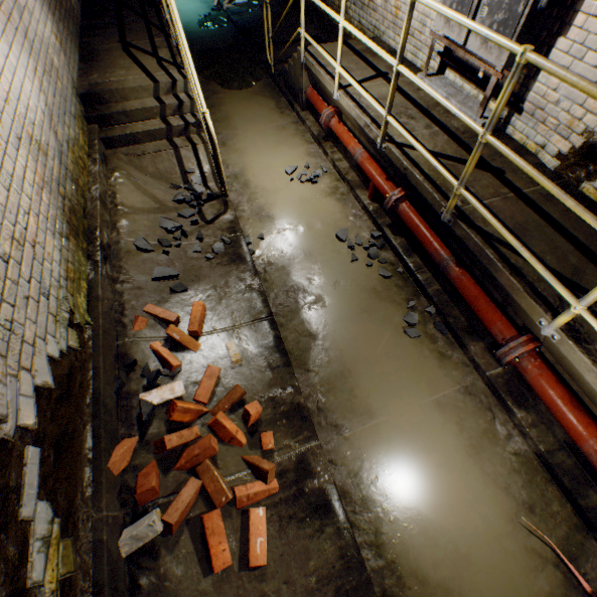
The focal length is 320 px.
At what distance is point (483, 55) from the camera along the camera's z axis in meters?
3.24

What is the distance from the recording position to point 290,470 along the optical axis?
2.52m

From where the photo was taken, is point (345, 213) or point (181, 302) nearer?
point (181, 302)

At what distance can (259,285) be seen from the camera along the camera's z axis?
3506 millimetres

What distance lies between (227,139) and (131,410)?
4503 millimetres

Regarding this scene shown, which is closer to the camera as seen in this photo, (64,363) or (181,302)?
(64,363)

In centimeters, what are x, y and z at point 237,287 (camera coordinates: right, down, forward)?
(-66, -12, 347)

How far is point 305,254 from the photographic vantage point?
391cm

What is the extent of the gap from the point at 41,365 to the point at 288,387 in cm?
175

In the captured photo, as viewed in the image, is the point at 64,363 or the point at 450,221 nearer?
the point at 64,363

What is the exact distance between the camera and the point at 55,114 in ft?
10.5

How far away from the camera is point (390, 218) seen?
406cm

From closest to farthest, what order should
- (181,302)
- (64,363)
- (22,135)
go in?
(64,363) < (22,135) < (181,302)

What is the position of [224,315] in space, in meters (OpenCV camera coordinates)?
(-0.75, 0.17, 3.26)

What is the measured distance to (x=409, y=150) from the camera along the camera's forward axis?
3.41 m

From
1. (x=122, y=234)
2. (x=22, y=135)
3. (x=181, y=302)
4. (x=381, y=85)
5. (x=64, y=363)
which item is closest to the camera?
(x=64, y=363)

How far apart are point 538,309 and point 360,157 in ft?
9.28

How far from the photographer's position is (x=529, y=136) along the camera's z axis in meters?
3.36

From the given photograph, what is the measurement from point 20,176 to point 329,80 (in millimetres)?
3827

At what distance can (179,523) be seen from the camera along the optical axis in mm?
2123

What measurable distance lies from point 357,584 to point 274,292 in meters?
2.52

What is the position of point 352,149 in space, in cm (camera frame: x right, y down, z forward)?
(74, -204, 432)

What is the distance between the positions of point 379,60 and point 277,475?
5539 millimetres
